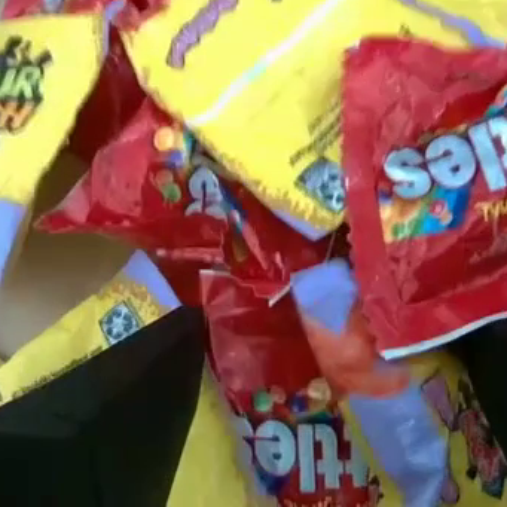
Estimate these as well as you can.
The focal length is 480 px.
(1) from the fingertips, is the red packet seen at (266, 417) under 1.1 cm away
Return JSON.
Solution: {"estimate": false}
